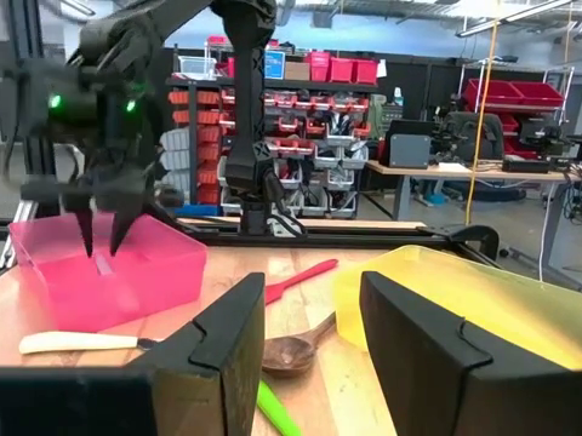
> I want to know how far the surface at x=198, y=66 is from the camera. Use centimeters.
261.8 cm
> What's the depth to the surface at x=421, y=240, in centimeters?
73.8 cm
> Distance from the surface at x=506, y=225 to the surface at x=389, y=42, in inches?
103.0 in
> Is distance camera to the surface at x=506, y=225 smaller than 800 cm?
yep
